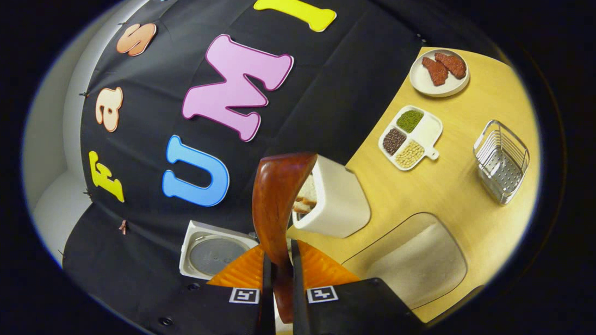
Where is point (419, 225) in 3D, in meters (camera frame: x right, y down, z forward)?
(0.251, 0.133, 0.271)

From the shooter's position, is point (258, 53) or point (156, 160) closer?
point (258, 53)

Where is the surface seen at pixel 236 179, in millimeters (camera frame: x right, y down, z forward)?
(-250, 58, 678)

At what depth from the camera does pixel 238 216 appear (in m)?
0.766

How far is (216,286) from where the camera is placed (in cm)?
6.3

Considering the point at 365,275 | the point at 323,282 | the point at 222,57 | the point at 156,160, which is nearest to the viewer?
the point at 323,282

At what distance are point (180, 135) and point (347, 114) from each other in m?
0.643

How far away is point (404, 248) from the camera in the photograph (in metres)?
0.272

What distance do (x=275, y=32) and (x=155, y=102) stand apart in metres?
0.548

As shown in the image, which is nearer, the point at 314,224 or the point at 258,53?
the point at 314,224

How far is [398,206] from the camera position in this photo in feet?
1.135

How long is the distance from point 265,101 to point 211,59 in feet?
0.870

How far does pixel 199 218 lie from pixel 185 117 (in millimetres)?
561

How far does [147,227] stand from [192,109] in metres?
0.835

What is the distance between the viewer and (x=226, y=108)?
0.529 meters

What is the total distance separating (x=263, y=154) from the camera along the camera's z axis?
2.077 feet

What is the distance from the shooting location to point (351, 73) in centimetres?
50.5

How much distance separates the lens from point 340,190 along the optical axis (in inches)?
15.99

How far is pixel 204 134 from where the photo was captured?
1.878ft

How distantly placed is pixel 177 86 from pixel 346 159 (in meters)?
0.725

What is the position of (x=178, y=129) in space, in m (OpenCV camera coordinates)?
(-0.462, -0.169, 0.546)

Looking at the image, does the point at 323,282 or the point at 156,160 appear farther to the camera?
the point at 156,160

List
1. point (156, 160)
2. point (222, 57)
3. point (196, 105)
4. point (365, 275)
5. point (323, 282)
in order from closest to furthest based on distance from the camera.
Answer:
point (323, 282), point (365, 275), point (222, 57), point (196, 105), point (156, 160)
